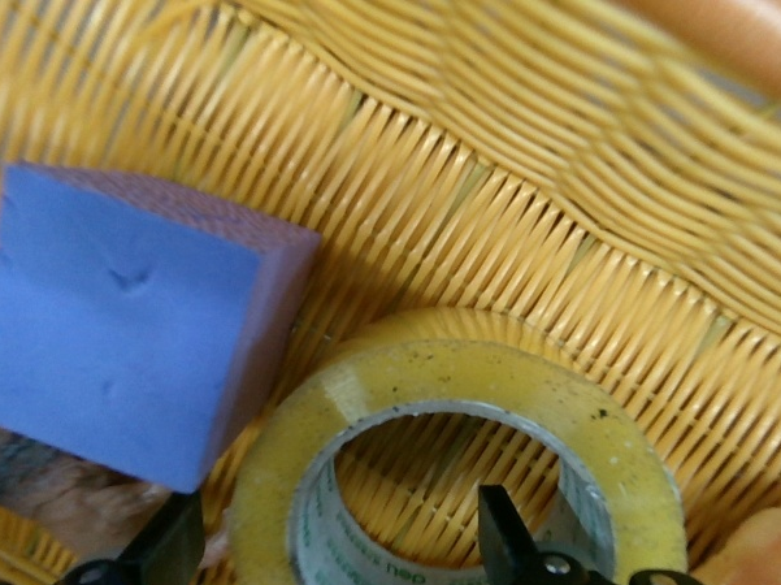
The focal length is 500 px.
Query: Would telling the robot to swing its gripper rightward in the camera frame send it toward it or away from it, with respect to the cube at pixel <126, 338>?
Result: away from it
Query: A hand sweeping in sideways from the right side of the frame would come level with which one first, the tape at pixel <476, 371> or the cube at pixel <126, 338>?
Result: the tape
